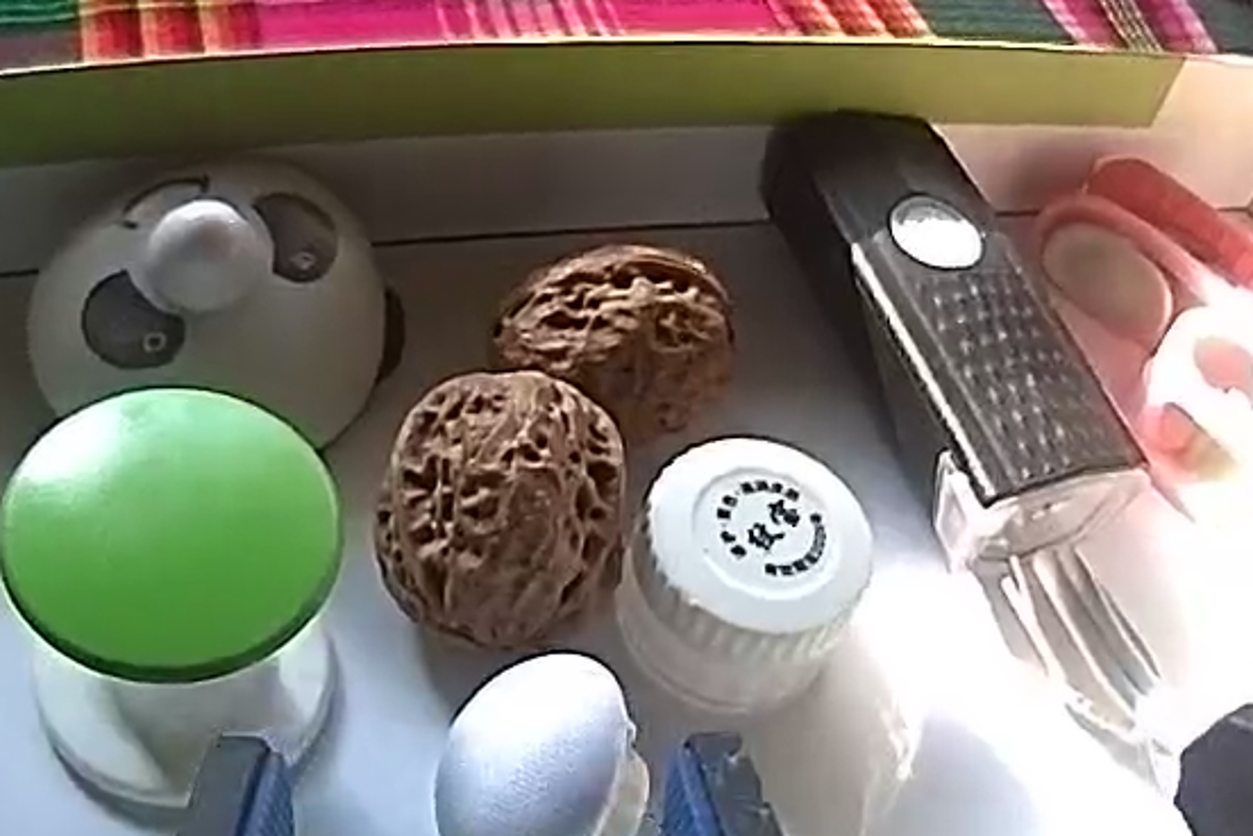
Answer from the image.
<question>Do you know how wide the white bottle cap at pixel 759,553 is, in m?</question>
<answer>Roughly 0.025 m.</answer>
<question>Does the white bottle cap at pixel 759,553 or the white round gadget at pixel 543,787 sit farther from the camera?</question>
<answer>The white bottle cap.</answer>
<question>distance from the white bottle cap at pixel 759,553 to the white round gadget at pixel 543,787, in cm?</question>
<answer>Roughly 4.0 cm.</answer>
